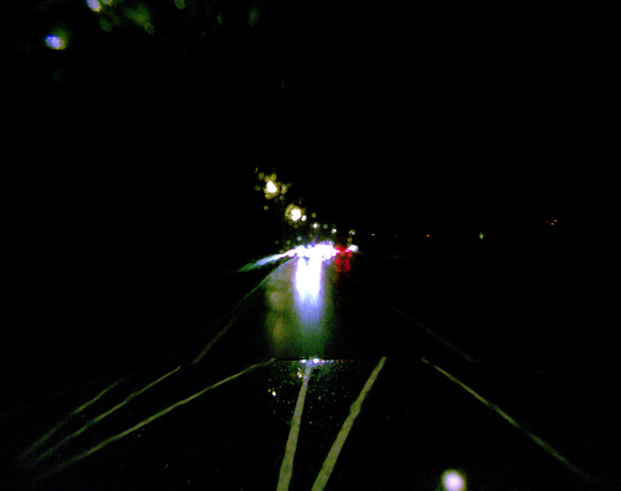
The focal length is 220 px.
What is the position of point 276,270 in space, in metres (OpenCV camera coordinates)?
(-2.29, 1.50, 14.29)

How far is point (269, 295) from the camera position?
24.5 ft

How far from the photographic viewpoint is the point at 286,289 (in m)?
8.45

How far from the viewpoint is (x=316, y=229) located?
226 ft

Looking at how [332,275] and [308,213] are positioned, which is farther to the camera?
[308,213]

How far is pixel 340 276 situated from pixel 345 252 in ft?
48.0

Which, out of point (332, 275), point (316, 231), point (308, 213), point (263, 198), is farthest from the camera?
point (316, 231)

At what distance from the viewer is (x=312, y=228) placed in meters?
68.7

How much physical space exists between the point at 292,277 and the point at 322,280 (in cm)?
210

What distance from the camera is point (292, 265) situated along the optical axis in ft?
58.9

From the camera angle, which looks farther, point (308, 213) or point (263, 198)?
point (308, 213)

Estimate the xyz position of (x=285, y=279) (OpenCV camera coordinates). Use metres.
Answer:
(-1.28, 1.57, 10.86)

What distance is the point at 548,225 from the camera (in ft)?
48.4

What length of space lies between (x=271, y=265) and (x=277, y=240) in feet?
193

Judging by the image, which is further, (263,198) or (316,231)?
(316,231)

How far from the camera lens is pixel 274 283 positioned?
987 cm

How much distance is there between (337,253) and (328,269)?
1143 centimetres

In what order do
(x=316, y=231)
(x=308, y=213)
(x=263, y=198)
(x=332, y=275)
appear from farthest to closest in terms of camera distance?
(x=316, y=231) > (x=308, y=213) > (x=263, y=198) > (x=332, y=275)

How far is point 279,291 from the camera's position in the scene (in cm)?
801

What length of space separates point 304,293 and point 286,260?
15.1m

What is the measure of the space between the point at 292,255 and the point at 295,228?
40.6ft

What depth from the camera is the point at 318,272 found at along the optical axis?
1332 centimetres

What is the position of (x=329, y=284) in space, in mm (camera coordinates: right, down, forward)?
(729, 1549, 9181)
